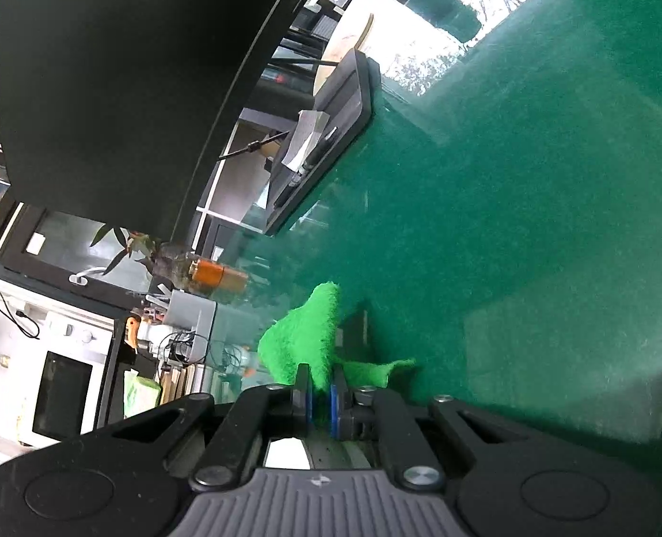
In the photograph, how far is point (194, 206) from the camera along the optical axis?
1.560 feet

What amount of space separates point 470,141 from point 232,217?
154.2cm

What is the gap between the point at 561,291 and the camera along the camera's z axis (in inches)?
4.34

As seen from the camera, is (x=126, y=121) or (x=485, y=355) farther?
(x=126, y=121)

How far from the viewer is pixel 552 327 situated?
0.109 meters

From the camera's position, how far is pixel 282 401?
9.9cm

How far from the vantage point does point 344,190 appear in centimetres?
30.4

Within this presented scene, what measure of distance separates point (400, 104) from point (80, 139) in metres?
0.375

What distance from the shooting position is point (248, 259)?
0.536 m

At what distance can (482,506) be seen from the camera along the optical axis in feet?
0.143

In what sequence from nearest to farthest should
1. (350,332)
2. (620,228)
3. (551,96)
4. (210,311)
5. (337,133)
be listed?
(620,228) < (551,96) < (350,332) < (337,133) < (210,311)

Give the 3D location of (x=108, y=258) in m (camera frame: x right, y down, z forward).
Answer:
(-0.852, -0.049, 1.177)

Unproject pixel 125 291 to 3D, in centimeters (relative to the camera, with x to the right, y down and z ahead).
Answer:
(-74.5, 7.5, 113.9)

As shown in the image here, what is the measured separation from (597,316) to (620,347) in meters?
0.014

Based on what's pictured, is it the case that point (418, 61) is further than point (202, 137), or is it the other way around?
point (202, 137)

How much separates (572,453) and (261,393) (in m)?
0.081

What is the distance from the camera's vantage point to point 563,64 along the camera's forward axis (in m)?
0.127

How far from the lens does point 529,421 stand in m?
0.103

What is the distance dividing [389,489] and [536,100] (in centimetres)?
17.7

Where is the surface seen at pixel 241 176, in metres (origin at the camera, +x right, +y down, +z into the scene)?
(-0.480, -0.503, 1.832)

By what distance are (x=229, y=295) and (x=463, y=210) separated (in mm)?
480

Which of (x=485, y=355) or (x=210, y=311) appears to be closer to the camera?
(x=485, y=355)

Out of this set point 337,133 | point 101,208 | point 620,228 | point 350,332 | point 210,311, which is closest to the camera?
point 620,228
